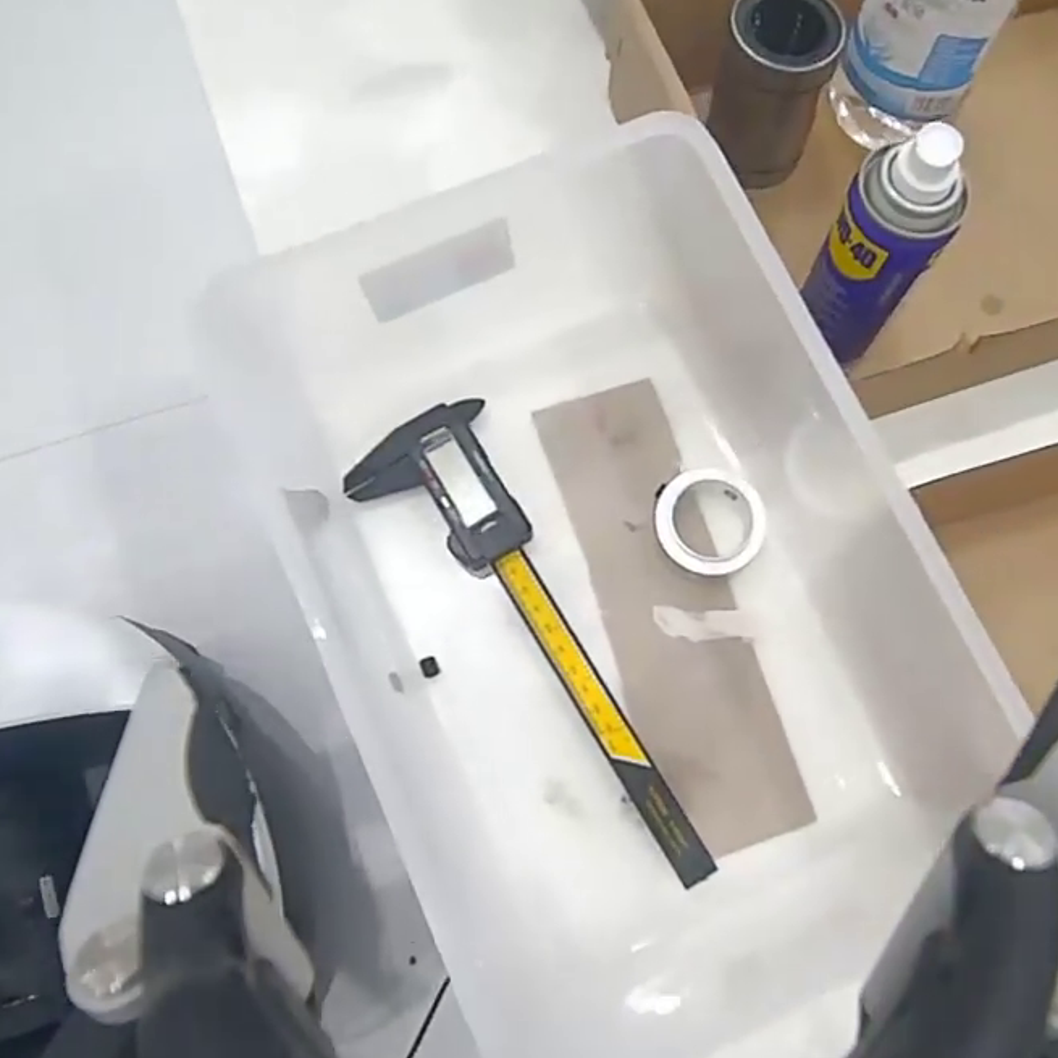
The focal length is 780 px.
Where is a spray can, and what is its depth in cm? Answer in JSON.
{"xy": [903, 205], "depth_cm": 27.6}
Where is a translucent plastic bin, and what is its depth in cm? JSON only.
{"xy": [616, 952], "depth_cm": 31.6}
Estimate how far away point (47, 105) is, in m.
1.18
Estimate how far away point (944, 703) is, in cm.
27.7
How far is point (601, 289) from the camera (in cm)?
36.2
